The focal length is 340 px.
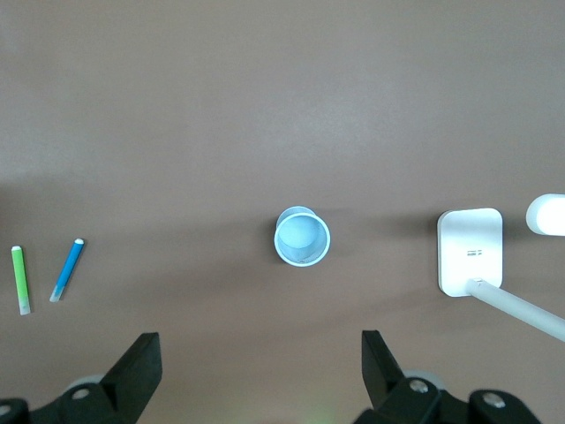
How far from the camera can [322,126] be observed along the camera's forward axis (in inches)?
24.43

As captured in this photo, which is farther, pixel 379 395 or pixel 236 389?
pixel 236 389

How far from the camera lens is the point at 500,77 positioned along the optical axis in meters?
0.61

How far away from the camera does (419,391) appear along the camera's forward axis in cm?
10.1

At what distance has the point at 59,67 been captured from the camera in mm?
598

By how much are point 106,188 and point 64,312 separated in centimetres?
25.9

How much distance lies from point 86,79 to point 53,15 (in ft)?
0.38

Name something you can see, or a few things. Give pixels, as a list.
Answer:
- light blue mesh-walled cup [303,235]

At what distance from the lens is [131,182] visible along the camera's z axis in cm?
62.7

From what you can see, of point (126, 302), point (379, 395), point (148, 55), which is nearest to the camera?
point (379, 395)

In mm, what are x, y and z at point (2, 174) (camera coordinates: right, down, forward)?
(-518, -71, 621)

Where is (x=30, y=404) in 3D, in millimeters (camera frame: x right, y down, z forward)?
(-510, 383, 681)

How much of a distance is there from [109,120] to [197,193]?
0.20 metres

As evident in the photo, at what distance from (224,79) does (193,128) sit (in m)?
0.10

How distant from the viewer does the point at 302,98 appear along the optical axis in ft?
2.01

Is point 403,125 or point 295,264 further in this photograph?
point 403,125

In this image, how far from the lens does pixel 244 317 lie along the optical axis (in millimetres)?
667

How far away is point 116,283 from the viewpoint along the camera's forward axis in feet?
2.14
